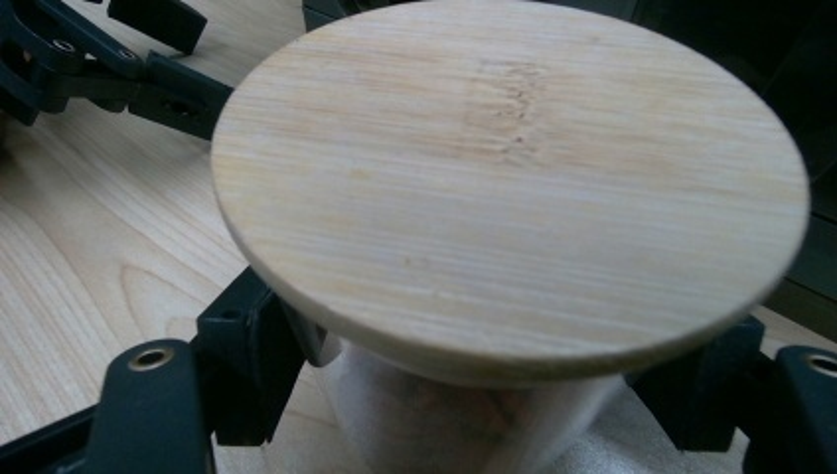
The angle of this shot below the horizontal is 50°.
